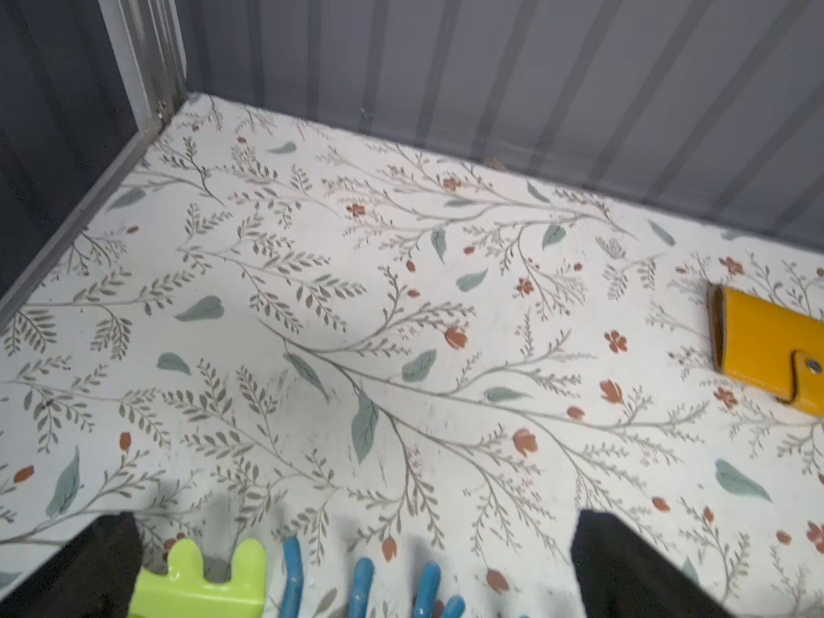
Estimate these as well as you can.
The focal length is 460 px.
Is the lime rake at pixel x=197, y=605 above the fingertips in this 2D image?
no
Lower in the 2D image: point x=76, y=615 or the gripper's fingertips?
point x=76, y=615
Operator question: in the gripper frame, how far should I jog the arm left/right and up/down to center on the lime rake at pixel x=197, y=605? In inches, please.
2.7 to the left and 5.3 down
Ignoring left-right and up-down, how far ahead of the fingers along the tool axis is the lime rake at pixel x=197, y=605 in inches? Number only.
2.5
